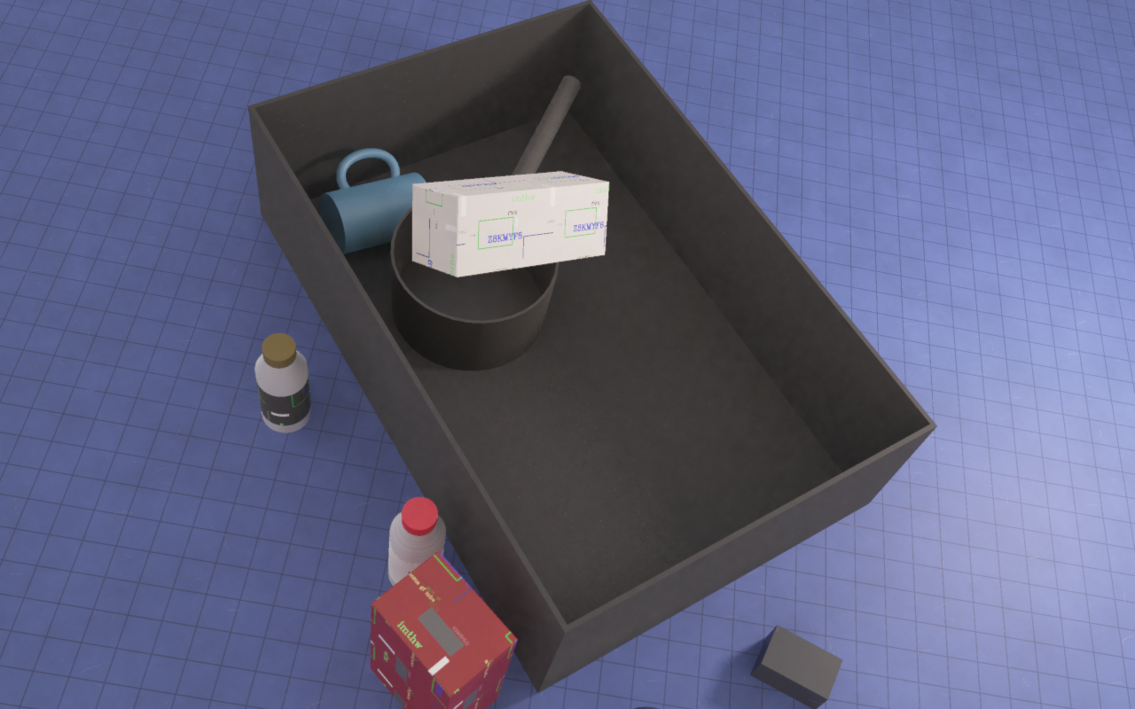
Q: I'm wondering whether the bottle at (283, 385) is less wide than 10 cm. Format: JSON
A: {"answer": true}
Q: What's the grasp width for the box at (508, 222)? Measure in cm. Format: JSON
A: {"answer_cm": 8.8}
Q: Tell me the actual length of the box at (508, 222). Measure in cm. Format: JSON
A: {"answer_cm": 19.3}
